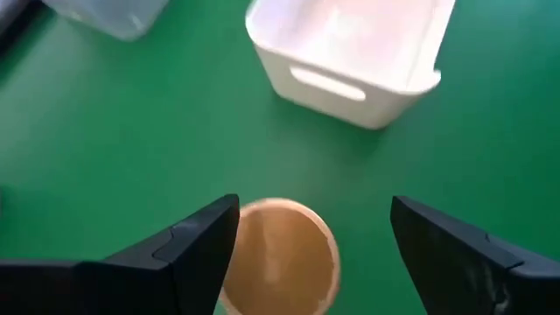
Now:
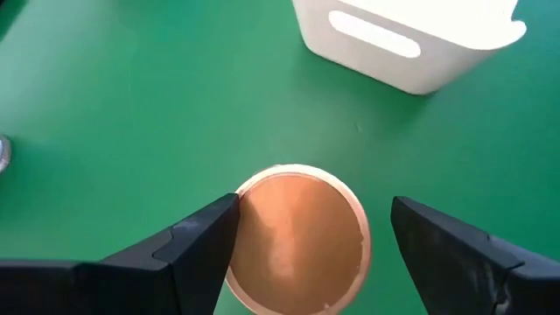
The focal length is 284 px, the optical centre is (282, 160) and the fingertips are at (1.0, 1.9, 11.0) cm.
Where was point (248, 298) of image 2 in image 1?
[238, 313]
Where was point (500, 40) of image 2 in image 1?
[422, 87]
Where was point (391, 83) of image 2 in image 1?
[350, 121]
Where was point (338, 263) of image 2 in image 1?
[313, 283]
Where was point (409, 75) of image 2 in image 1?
[363, 114]
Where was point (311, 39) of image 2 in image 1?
[279, 88]
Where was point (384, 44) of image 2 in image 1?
[337, 90]
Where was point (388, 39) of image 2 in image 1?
[339, 87]
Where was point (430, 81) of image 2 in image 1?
[380, 118]
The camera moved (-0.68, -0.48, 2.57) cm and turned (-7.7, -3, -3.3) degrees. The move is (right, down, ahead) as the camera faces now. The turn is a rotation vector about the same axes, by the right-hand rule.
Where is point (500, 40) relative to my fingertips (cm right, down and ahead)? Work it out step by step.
In image 1: (422, 87)
Lens distortion: small
Corrected for the turn = (422, 87) rotated by (7.7, 3, 3.3) degrees = (453, 51)
Shift in x = 453 − 500 = -47 px
Pixels from centre = 453 − 282 = 171 px
Depth = (focal length × move right − pixels from centre × move ahead) / shift = (284 × (-0.68) − 171 × 2.57) / (-47) = (-193.12 − 439.47) / (-47) = -632.59 / (-47) = 13.5 cm
Right of the camera ≈ 10.6 cm
Down from the camera ≈ -5.7 cm
Offset = (right, down, depth) − fingertips = (10.6, -5.7, 13.5) − (1.0, 1.9, 11.0) = (9.6, -7.6, 2.5) cm
Would closing now pinch that exact spot? no
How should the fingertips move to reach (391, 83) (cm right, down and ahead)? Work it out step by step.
In image 1: (350, 121)
Lens distortion: small
Corrected for the turn = (350, 121) rotated by (7.7, 3, 3.3) degrees = (371, 85)
Shift in x = 371 − 391 = -20 px
Pixels from centre = 371 − 282 = 89 px
Depth = (focal length × move right − pixels from centre × move ahead) / shift = (284 × (-0.68) − 89 × 2.57) / (-20) = (-193.12 − 228.73) / (-20) = -421.85 / (-20) = 21.1 cm
Right of the camera = (x − centre x) × depth / focal length = (391 − 282) × 21.1 / 284 = 8.1 cm
Down from the camera = (y − centre y) × depth / focal length = (83 − 160) × 21.1 / 284 = -5.7 cm
Offset = (right, down, depth) − fingertips = (8.1, -5.7, 21.1) − (1.0, 1.9, 11.0) = (7.1, -7.6, 10.1) cm
Would closing now pinch that exact spot? no
